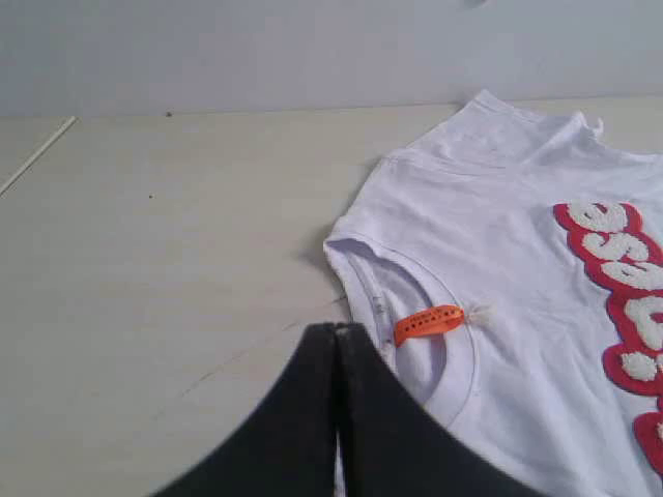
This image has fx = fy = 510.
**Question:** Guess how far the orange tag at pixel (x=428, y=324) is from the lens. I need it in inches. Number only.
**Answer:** 13.7

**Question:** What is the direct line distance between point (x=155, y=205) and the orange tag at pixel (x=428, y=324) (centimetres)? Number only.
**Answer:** 30.0

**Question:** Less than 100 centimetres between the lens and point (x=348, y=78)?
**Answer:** Yes

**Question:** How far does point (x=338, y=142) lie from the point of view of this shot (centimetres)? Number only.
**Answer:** 60.3

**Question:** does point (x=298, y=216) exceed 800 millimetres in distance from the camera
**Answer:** No

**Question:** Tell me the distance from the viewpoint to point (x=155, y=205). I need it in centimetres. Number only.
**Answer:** 50.7

